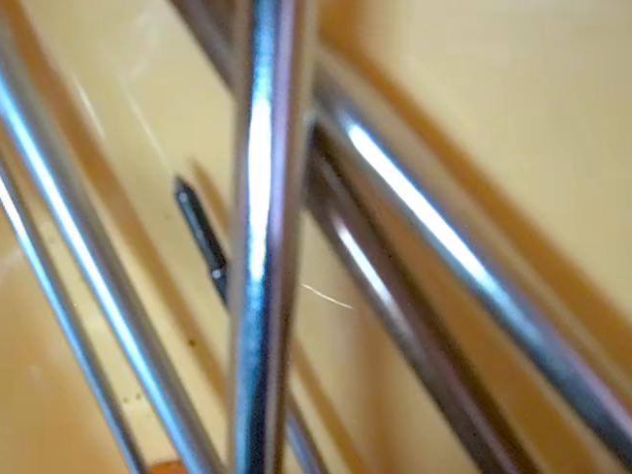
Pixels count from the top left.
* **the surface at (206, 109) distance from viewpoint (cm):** 7
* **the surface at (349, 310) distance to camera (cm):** 7
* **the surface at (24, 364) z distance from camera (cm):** 9
